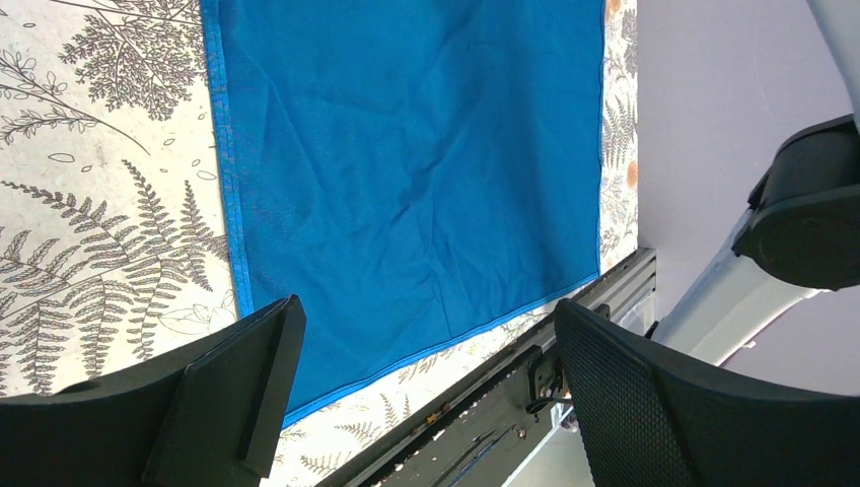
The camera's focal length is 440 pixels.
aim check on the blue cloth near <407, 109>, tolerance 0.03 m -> no
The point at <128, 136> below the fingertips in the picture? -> No.
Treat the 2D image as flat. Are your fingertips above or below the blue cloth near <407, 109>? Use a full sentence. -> In the 2D image, the fingertips are below the blue cloth near <407, 109>.
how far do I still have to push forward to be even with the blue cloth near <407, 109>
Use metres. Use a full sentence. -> The along-axis distance from the fingertips to the blue cloth near <407, 109> works out to 0.208 m.
